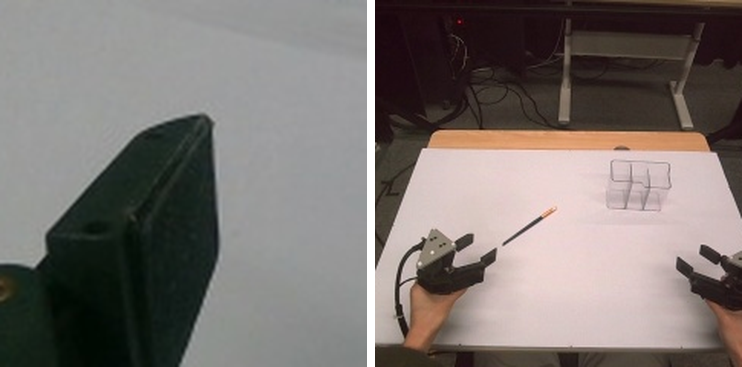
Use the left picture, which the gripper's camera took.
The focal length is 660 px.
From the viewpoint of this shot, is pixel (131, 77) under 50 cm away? Yes.
